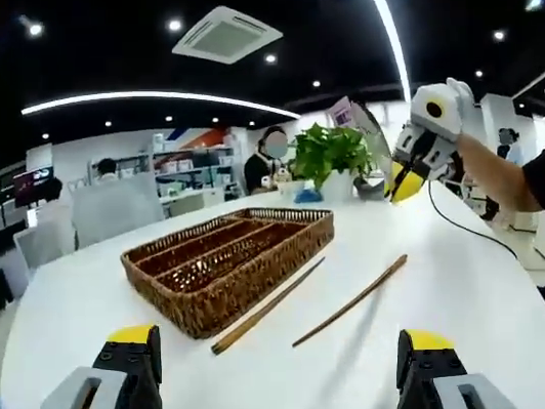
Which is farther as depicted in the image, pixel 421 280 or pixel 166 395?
pixel 421 280

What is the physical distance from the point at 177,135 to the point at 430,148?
5468 millimetres

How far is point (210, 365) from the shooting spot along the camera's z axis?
13.9 cm

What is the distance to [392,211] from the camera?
568mm

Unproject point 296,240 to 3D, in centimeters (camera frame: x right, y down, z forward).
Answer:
(3.4, 5.1, 30.1)

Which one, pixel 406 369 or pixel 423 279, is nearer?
pixel 406 369

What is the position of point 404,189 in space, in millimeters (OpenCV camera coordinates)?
(156, -22, 224)

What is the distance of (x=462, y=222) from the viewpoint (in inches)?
15.24

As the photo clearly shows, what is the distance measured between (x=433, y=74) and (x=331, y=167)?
4.087 meters

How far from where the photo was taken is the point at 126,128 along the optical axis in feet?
12.341

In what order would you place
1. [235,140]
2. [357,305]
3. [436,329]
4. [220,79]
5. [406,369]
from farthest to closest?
[235,140]
[220,79]
[357,305]
[436,329]
[406,369]

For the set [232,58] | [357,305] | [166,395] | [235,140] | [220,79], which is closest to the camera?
[166,395]

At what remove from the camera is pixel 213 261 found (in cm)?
28.8

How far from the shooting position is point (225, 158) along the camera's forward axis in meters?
5.395

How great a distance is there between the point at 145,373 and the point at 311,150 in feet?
2.610

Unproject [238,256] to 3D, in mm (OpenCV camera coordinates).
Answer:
(-54, 80, 325)

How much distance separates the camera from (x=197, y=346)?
163mm

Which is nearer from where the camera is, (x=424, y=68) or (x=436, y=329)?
(x=436, y=329)

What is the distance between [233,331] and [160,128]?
17.793 feet

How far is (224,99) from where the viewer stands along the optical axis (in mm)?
4001

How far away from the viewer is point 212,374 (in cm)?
12.9

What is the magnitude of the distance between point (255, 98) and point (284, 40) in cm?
213.1

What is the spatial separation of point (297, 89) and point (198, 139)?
2.705m
